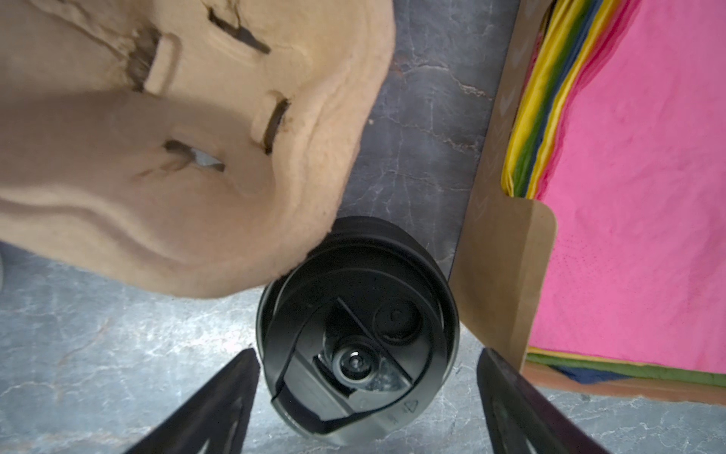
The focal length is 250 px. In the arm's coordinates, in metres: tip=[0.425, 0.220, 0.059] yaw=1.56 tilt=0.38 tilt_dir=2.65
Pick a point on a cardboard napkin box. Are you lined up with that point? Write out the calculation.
Cardboard napkin box: at (499, 255)
Where the gripper would land: (362, 357)
Gap right in the picture ≈ 0.061 m
Gap up in the picture ≈ 0.033 m
Picture right, in the arm's axes = (cos(yaw), sin(yaw)) = (cos(1.56), sin(1.56)) = (0.011, 1.000)
Picture up, in the arm's axes = (-sin(yaw), cos(yaw)) = (-1.000, 0.011)
Move = gap right × picture right + gap up × picture up = 0.061 × (0.011, 1.000) + 0.033 × (-1.000, 0.011) = (-0.032, 0.061) m
Target = tip + move = (0.425, 0.220) + (-0.032, 0.061) = (0.393, 0.281) m
Length of the move = √((-0.032)² + 0.061²) = 0.069 m
Lined up (within 0.02 m)? 0.069 ≥ 0.02, so no
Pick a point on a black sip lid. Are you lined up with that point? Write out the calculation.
Black sip lid: at (356, 314)
Where the gripper would land: (362, 357)
Gap right in the picture ≈ -0.002 m
Gap up in the picture ≈ 0.015 m
Picture right, in the arm's axes = (cos(yaw), sin(yaw)) = (cos(1.56), sin(1.56)) = (0.011, 1.000)
Picture up, in the arm's axes = (-sin(yaw), cos(yaw)) = (-1.000, 0.011)
Move = gap right × picture right + gap up × picture up = -0.002 × (0.011, 1.000) + 0.015 × (-1.000, 0.011) = (-0.015, -0.002) m
Target = tip + move = (0.425, 0.220) + (-0.015, -0.002) = (0.410, 0.218) m
Length of the move = √((-0.015)² + (-0.002)²) = 0.015 m
Lined up (within 0.02 m)? 0.015 < 0.02, so yes
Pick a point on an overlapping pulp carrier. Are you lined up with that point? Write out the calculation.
Overlapping pulp carrier: at (177, 157)
Where the gripper would land: (362, 357)
Gap right in the picture ≈ -0.066 m
Gap up in the picture ≈ 0.070 m
Picture right, in the arm's axes = (cos(yaw), sin(yaw)) = (cos(1.56), sin(1.56)) = (0.011, 1.000)
Picture up, in the arm's axes = (-sin(yaw), cos(yaw)) = (-1.000, 0.011)
Move = gap right × picture right + gap up × picture up = -0.066 × (0.011, 1.000) + 0.070 × (-1.000, 0.011) = (-0.071, -0.065) m
Target = tip + move = (0.425, 0.220) + (-0.071, -0.065) = (0.354, 0.155) m
Length of the move = √((-0.071)² + (-0.065)²) = 0.096 m
Lined up (within 0.02 m)? 0.096 ≥ 0.02, so no
